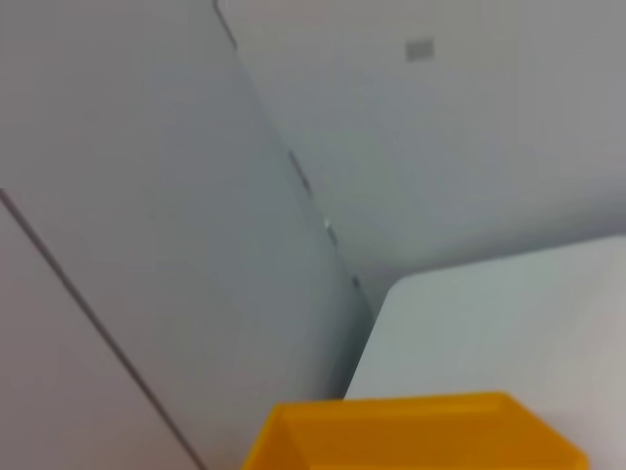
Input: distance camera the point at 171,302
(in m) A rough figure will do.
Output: 0.48 m.
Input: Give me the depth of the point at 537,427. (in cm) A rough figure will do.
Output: 37 cm.
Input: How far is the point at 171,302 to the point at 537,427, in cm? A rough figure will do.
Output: 28 cm.
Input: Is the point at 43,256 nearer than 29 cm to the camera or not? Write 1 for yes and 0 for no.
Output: 0
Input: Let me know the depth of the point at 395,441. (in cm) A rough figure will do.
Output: 42 cm.
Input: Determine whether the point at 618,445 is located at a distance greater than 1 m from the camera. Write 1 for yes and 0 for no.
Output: 0
